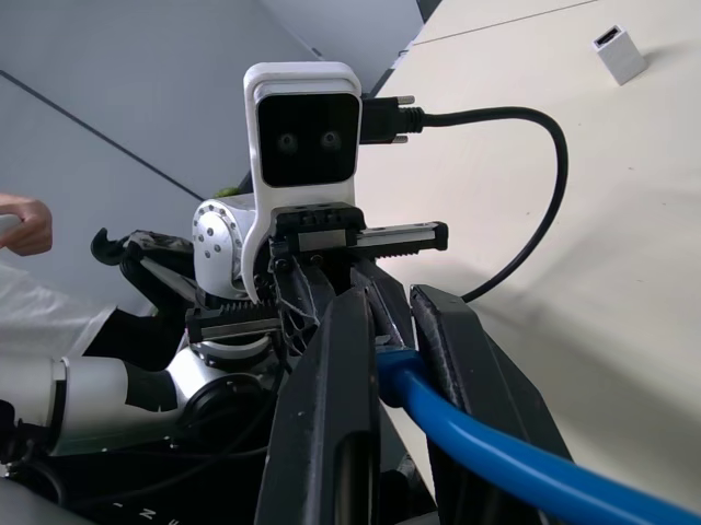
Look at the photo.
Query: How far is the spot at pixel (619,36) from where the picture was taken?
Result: 293 mm.
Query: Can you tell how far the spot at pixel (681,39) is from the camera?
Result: 299 mm.
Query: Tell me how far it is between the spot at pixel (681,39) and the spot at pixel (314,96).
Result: 299 mm.
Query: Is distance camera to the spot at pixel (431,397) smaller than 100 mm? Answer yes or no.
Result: Yes.
